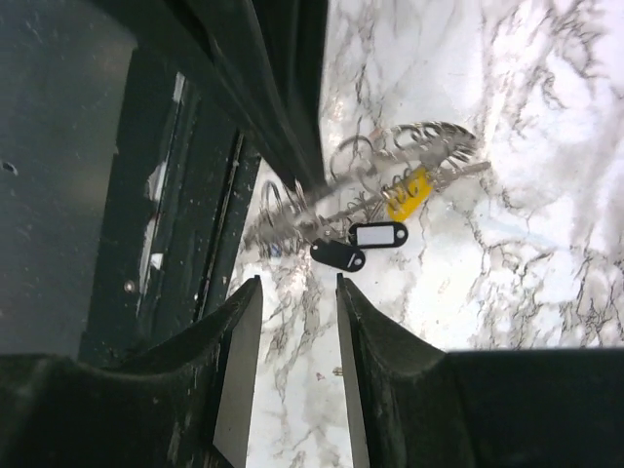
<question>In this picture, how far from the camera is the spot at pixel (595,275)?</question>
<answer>28.1 cm</answer>
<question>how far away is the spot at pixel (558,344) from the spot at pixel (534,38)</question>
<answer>23.0 cm</answer>
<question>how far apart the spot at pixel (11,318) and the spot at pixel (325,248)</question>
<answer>39.3 cm</answer>
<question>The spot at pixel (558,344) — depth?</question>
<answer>29.3 cm</answer>
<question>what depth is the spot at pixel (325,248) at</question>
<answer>32.3 cm</answer>
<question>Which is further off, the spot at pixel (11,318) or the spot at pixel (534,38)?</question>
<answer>the spot at pixel (11,318)</answer>
